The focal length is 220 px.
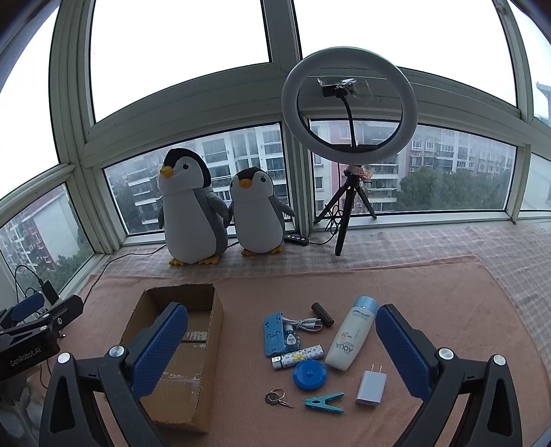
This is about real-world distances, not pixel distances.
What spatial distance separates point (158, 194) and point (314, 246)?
0.515 m

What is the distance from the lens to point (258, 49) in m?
0.417

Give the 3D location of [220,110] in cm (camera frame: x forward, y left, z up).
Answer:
(46.2, 12.8, 26.5)

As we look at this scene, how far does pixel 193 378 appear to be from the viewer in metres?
0.273

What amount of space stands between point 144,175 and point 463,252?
3.237ft

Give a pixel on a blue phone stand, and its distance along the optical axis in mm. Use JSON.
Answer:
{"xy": [273, 334], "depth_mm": 334}

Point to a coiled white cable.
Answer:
(303, 323)

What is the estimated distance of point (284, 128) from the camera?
1.639ft

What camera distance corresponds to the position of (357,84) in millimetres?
389

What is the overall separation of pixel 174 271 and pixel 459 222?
0.907 m

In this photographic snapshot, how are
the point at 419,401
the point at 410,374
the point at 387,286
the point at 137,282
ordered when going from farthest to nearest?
the point at 137,282 > the point at 387,286 > the point at 419,401 > the point at 410,374

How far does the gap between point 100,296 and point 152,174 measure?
0.409 meters

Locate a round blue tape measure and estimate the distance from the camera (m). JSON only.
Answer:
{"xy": [309, 375], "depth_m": 0.261}

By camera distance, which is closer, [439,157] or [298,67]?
[298,67]

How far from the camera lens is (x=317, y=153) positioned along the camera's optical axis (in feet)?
1.477

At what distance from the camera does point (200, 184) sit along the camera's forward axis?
1.699ft

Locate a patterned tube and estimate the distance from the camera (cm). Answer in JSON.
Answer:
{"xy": [298, 356], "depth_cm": 29.6}

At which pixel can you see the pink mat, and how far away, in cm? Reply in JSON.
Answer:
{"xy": [441, 289], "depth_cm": 36.0}

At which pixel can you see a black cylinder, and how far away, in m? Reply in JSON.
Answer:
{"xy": [321, 311], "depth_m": 0.365}

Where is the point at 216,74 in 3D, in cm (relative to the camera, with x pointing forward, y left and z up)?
(42.3, 13.8, 35.1)

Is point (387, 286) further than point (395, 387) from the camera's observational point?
Yes

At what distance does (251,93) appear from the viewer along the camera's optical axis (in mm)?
437

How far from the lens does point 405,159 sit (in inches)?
21.52
